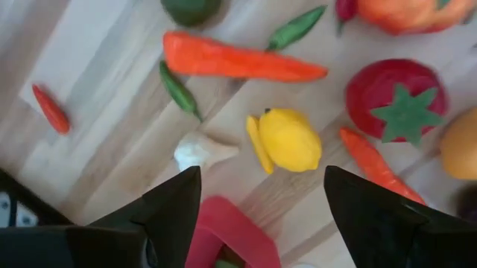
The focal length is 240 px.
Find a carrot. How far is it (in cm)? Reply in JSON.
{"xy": [238, 63], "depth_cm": 20.9}
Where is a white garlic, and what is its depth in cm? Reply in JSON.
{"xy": [198, 151], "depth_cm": 23.3}
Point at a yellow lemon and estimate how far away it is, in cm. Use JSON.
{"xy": [288, 140], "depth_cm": 21.0}
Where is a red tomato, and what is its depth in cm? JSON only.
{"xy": [394, 100], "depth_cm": 17.0}
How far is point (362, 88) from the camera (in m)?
0.18
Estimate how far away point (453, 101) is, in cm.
22.1
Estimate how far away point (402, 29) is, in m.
0.17
